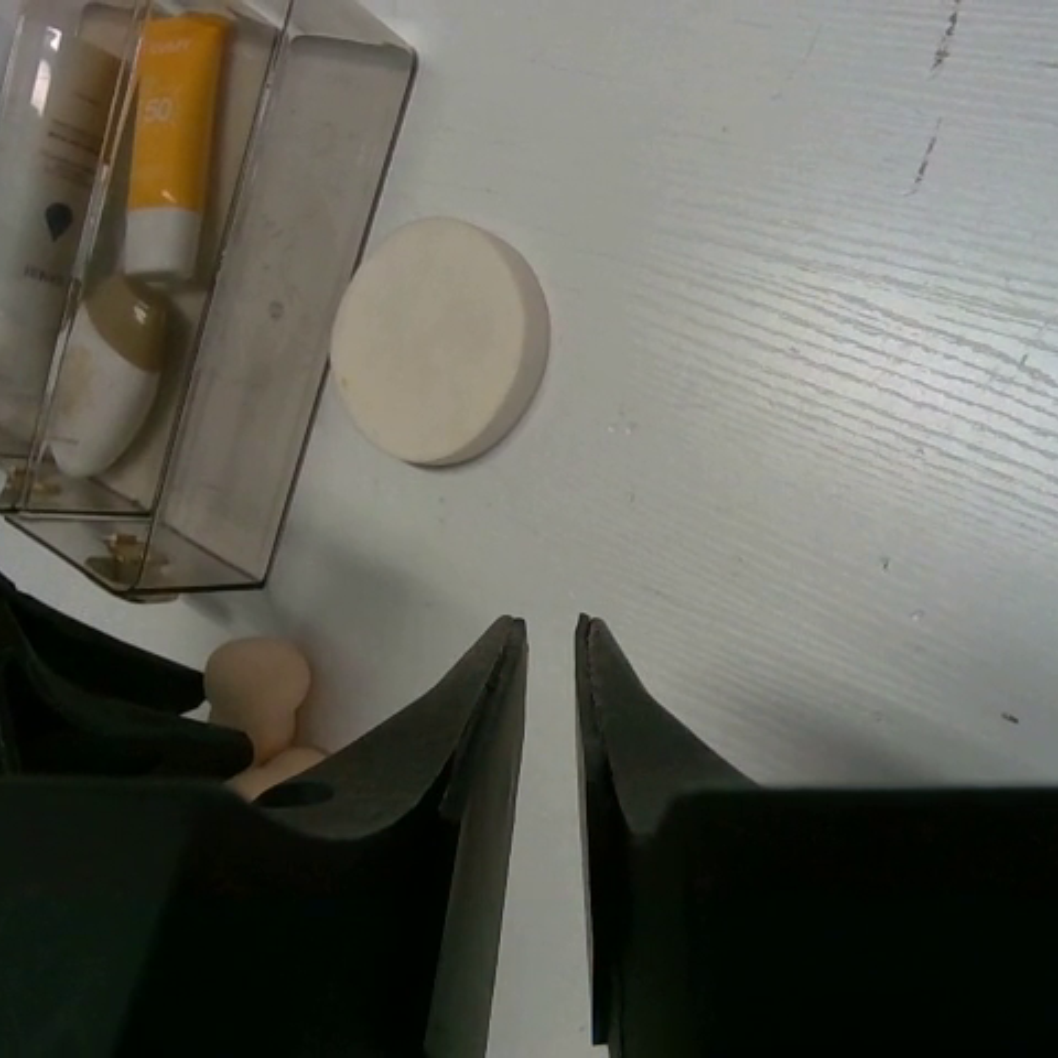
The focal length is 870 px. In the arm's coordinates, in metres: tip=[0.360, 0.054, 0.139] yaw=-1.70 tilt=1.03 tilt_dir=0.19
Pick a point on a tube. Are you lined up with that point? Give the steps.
Tube: pixel (181, 49)
Where the gripper would land, going straight down: (762, 623)
Gap right in the picture ≈ -0.244 m
Gap up in the picture ≈ 0.242 m
Picture right, in the arm's axes = (cos(yaw), sin(yaw)) = (cos(-1.70), sin(-1.70)) = (-0.129, -0.992)
Picture up, in the arm's axes = (-sin(yaw), cos(yaw)) = (0.992, -0.129)
Move = gap right * picture right + gap up * picture up = -0.244 * (-0.129, -0.992) + 0.242 * (0.992, -0.129) = (0.272, 0.211) m
New position = tip + move = (0.360, 0.054) + (0.272, 0.211) = (0.632, 0.265) m
Length of the move = sqrt(0.272^2 + 0.211^2) = 0.344 m
Lined up (within 0.02 m)? 0.344 >= 0.02, so no
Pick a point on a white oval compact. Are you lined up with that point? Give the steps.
White oval compact: pixel (441, 329)
Where the gripper would land, going straight down: (762, 623)
Gap right in the picture ≈ -0.110 m
Gap up in the picture ≈ 0.102 m
Picture right, in the arm's axes = (cos(yaw), sin(yaw)) = (cos(-1.70), sin(-1.70)) = (-0.129, -0.992)
Picture up, in the arm's axes = (-sin(yaw), cos(yaw)) = (0.992, -0.129)
Move = gap right * picture right + gap up * picture up = -0.110 * (-0.129, -0.992) + 0.102 * (0.992, -0.129) = (0.115, 0.096) m
New position = tip + move = (0.360, 0.054) + (0.115, 0.096) = (0.475, 0.150) m
Length of the move = sqrt(0.115^2 + 0.096^2) = 0.150 m
Lined up (within 0.02 m)? 0.150 >= 0.02, so no
